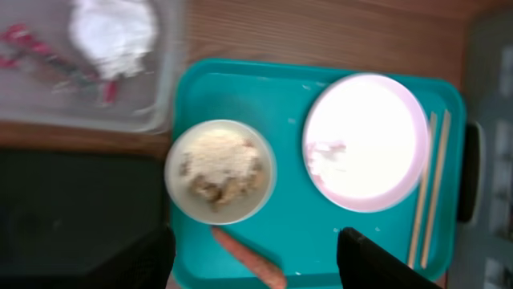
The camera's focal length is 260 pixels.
If I add a logo on one half, which half keeps it off the white tissue, left or right? right
Which way, left or right, should the white tissue be pushed, as seen from the camera, to bring it to the middle of the picture? right
